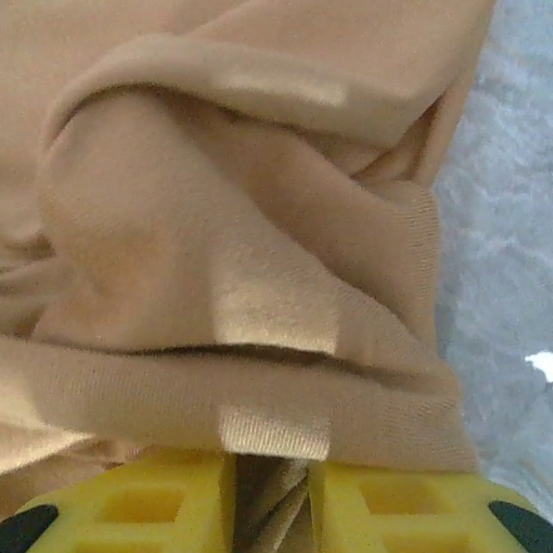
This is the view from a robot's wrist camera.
What is the full left/right, up/down, forward/back move of the jaws toward the t-shirt located at (242, 243)?
a: left by 0.5 cm, up by 4.4 cm and back by 0.1 cm
b: left by 0.5 cm, down by 4.4 cm and back by 0.1 cm

a

